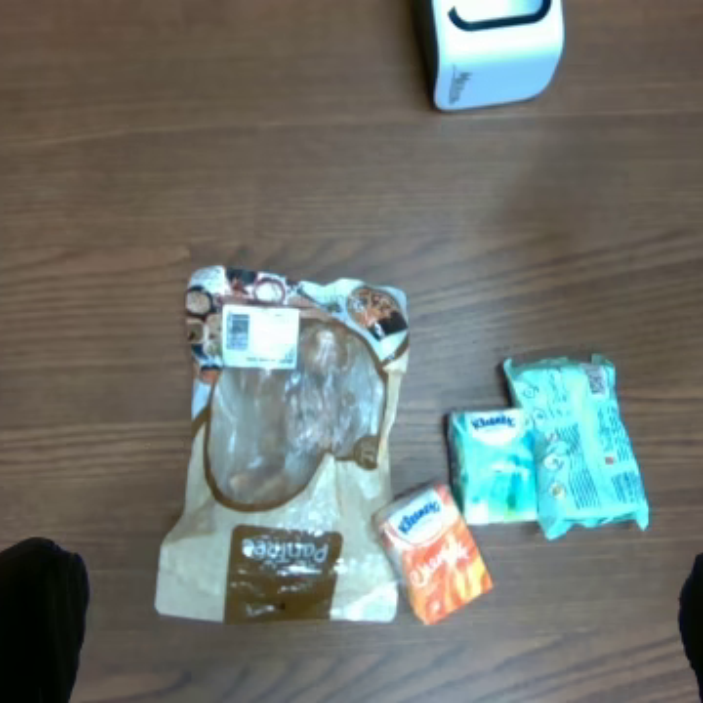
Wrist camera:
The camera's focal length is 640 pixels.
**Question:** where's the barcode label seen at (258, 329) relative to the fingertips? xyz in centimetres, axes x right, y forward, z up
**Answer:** [-7.9, 31.5, 4.9]

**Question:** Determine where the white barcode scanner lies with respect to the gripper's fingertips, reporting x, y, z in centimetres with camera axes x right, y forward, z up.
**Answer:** [7.5, 32.4, 24.2]

